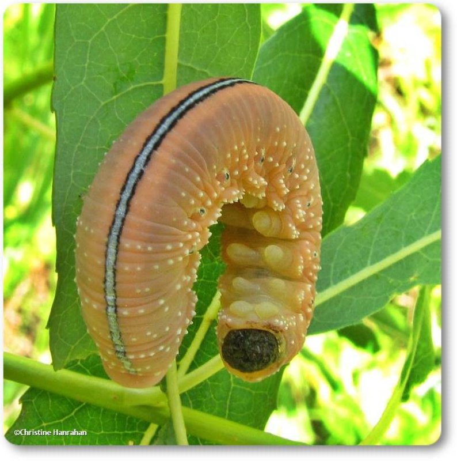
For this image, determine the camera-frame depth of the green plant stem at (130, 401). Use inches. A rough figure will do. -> 3
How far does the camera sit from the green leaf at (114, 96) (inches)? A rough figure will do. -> 3
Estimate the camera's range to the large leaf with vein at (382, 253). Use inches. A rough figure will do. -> 4
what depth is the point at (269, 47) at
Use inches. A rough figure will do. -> 4
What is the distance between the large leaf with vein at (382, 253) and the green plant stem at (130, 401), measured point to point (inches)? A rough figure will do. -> 1
